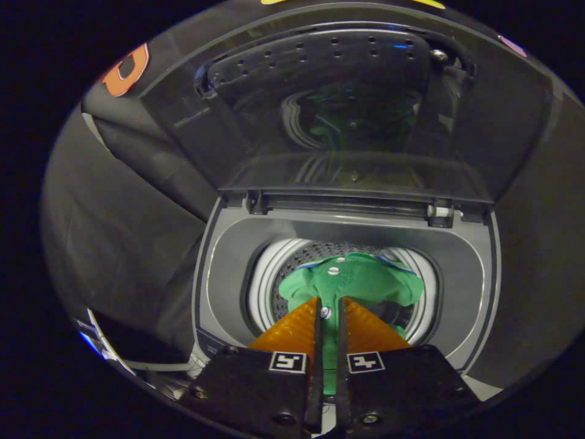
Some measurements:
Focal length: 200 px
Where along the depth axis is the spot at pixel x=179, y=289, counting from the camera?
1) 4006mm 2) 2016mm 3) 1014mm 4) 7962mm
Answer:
3)
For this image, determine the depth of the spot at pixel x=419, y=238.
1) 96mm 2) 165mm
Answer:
2)
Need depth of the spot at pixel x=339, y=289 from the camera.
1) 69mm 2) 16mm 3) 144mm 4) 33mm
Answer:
3)
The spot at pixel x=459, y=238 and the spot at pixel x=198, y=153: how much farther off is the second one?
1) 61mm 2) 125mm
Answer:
1)
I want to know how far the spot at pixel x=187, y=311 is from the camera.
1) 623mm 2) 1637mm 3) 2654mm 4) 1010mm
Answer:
4)
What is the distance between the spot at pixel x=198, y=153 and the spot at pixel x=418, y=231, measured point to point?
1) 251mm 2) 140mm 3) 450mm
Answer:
1)
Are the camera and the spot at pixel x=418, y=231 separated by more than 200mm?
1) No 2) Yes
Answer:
1)
